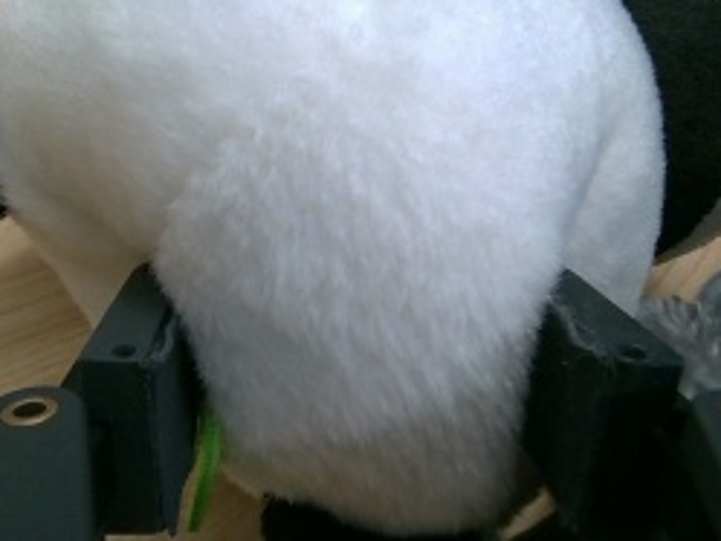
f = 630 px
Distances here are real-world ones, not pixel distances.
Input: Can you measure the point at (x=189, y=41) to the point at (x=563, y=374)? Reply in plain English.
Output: ~6.7 cm
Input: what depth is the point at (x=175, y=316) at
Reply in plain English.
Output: Roughly 8.2 cm.
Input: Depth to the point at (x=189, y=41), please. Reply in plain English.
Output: 8.7 cm, roughly.
